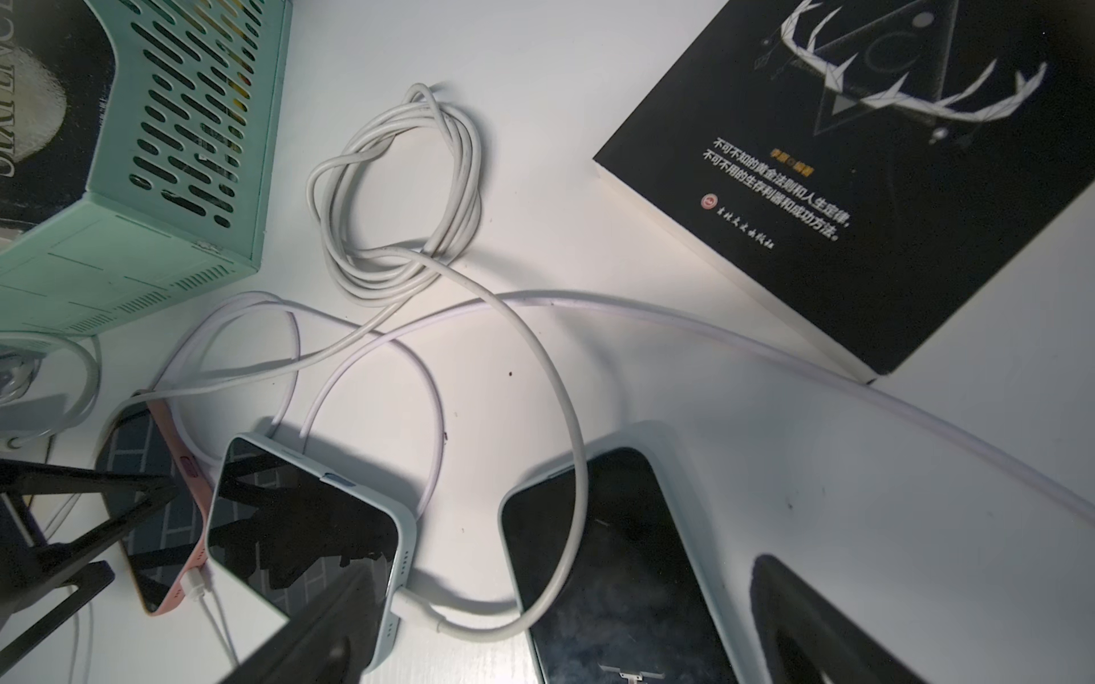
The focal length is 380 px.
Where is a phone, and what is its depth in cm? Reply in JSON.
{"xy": [298, 523], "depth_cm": 20.6}
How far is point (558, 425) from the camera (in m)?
0.179
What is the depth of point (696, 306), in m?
0.168
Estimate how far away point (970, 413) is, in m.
0.126
